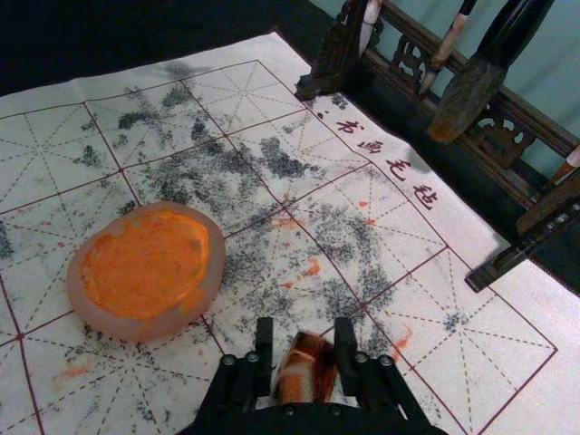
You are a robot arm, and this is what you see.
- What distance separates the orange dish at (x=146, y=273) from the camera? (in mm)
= 233
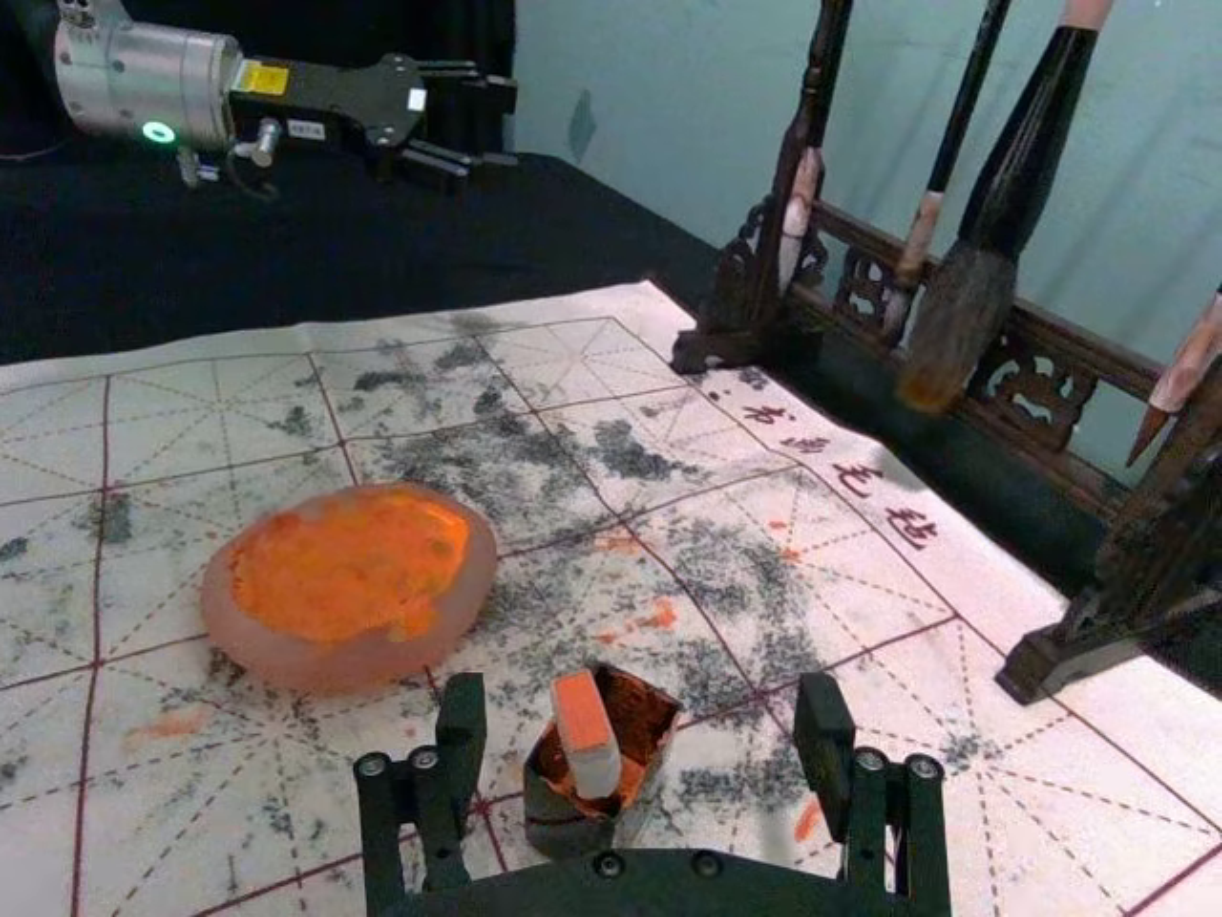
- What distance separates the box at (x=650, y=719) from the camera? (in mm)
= 204
